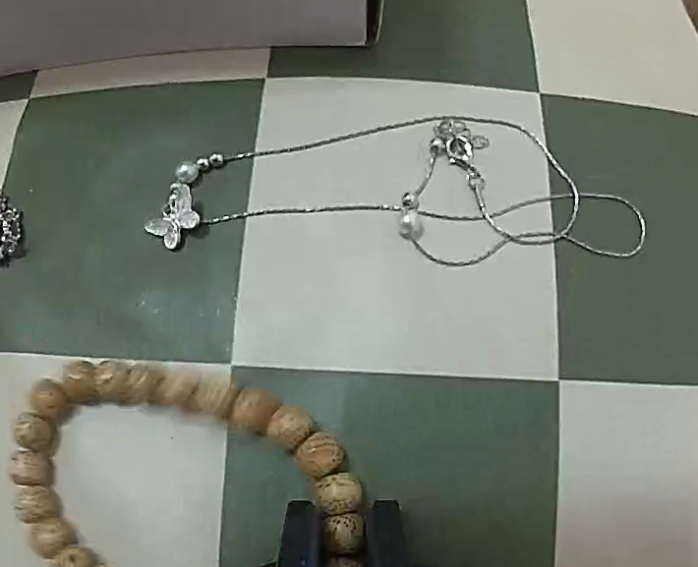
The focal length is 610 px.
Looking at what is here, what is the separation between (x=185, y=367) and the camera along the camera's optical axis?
13.3cm

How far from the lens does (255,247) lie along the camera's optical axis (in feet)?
0.465

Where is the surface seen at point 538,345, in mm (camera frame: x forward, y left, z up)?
(133, -43, -13)

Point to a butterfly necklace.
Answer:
(175, 220)

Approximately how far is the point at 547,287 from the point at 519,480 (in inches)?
1.76

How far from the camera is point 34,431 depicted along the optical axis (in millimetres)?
126

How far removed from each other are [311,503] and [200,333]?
4.7 centimetres

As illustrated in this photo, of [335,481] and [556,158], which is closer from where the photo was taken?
[335,481]

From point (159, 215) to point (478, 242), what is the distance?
0.254ft

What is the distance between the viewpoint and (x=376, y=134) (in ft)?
0.495

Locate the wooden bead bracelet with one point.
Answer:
(72, 476)

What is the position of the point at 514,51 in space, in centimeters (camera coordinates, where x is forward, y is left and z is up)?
(16.0, -4.6, 6.7)

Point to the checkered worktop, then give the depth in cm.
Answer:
[642,485], 12.1 cm

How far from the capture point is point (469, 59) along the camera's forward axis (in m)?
0.159

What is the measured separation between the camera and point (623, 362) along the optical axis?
13.1cm

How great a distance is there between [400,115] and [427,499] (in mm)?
94

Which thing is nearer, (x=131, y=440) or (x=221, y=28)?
(x=131, y=440)

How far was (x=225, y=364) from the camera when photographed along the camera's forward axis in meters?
0.133

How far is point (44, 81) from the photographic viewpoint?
0.533 ft
